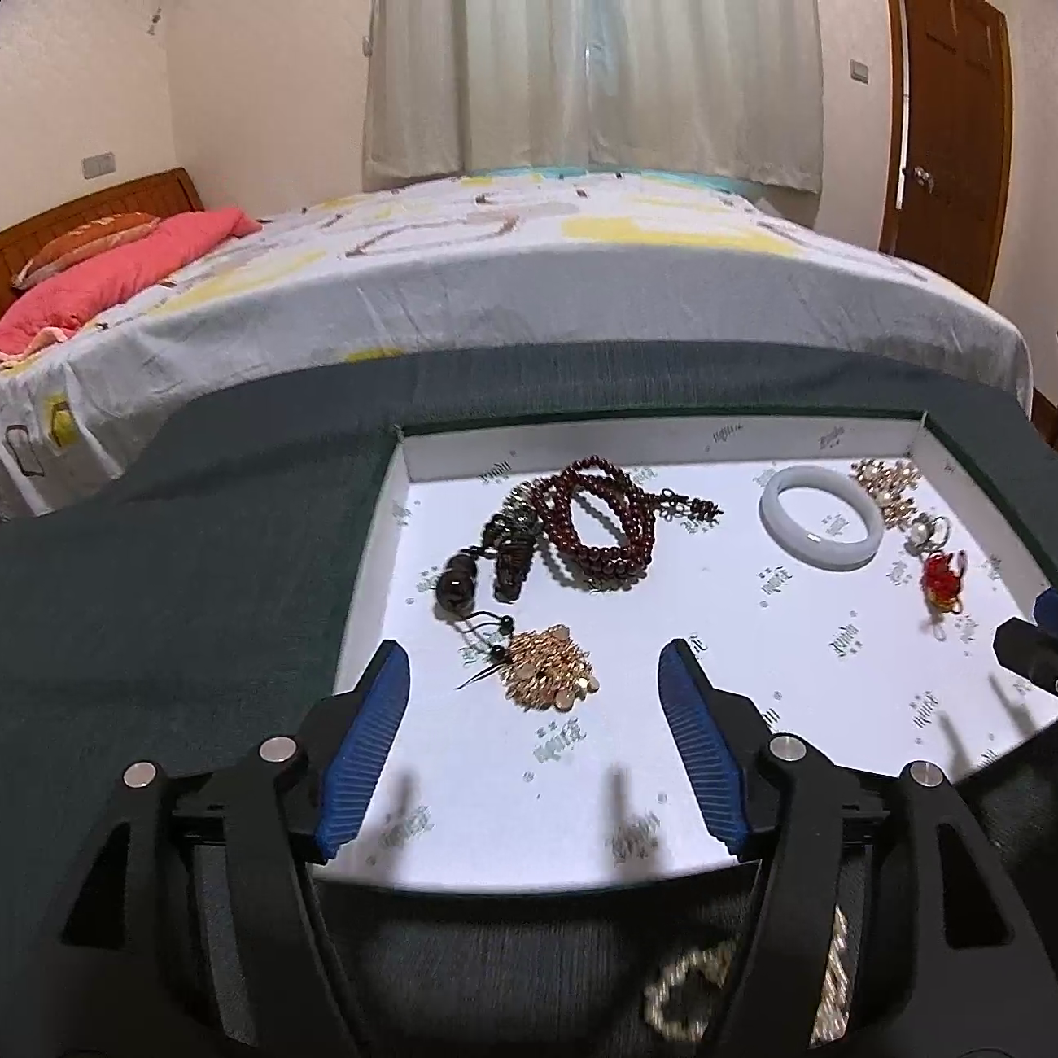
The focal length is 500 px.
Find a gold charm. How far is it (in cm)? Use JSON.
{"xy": [545, 674], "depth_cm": 17.4}
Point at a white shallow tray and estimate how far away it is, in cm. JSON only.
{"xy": [491, 795], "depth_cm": 14.7}
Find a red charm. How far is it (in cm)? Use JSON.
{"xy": [943, 582], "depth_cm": 18.1}
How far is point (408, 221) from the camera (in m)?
0.708
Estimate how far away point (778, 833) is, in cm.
5.7
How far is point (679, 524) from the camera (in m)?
0.236
